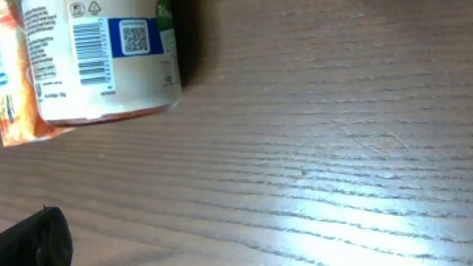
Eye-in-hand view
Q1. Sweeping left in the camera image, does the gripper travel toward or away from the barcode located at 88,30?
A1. Toward.

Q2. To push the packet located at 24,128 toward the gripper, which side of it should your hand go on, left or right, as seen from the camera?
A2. Left.

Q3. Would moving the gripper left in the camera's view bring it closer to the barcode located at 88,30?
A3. Yes.

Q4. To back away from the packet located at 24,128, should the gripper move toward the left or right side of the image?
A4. Right.

